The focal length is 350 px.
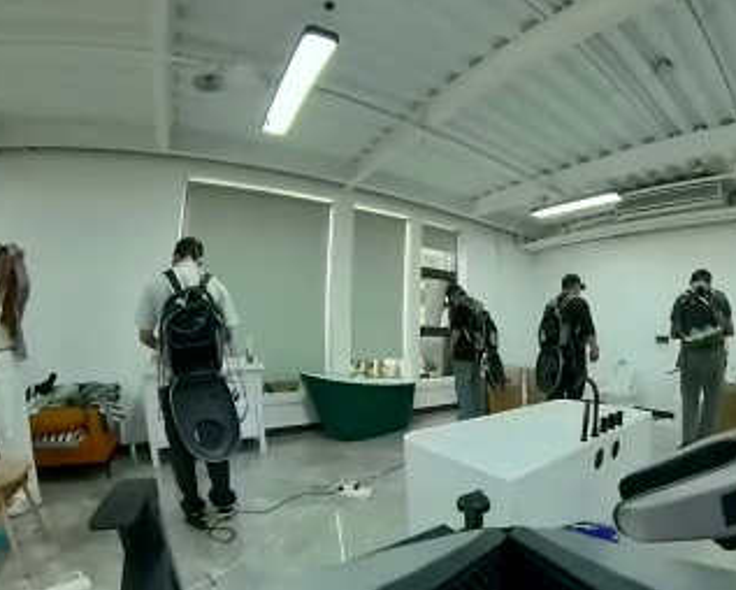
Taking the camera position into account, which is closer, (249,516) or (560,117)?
(249,516)

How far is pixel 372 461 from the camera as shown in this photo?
9.070 feet

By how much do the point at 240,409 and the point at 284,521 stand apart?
56.84 inches

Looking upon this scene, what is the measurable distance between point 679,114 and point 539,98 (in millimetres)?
1162

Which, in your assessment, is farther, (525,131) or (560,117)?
(525,131)

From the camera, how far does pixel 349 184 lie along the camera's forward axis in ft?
13.377

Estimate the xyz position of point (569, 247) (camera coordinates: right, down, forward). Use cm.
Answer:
(293.0, -82.2, 466.1)

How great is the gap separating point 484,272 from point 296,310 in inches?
101.06

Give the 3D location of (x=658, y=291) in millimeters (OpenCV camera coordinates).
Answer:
(3567, -191, 3405)

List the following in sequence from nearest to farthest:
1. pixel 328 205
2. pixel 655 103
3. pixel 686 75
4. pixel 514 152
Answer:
pixel 686 75 → pixel 655 103 → pixel 514 152 → pixel 328 205

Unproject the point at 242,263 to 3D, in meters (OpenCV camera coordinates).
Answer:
(-1.320, -0.341, 3.900)

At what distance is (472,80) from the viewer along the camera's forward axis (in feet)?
7.312

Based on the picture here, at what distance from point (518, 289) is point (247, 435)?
4.096 metres

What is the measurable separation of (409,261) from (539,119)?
243.3 cm

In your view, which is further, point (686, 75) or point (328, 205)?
point (328, 205)

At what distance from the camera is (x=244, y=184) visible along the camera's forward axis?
12.795 feet

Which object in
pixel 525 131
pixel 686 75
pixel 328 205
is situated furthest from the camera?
pixel 328 205

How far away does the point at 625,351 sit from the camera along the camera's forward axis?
12.205 ft

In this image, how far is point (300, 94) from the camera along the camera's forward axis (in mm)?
2273

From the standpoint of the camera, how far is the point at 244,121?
3.277 metres

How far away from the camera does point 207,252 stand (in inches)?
147.58

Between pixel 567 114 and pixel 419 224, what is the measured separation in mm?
2471

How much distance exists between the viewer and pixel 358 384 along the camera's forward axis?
329.6cm
